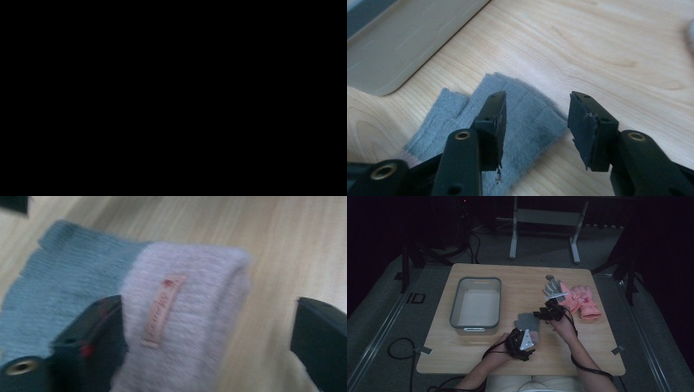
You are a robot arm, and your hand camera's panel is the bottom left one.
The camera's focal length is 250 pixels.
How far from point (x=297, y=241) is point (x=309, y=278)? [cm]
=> 2.5
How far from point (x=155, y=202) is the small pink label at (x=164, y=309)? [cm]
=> 11.4
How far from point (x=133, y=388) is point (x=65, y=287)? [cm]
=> 9.5
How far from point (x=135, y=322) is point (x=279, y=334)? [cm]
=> 6.7
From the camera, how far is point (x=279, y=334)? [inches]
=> 4.5
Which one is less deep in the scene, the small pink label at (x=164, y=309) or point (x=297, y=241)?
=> small pink label at (x=164, y=309)
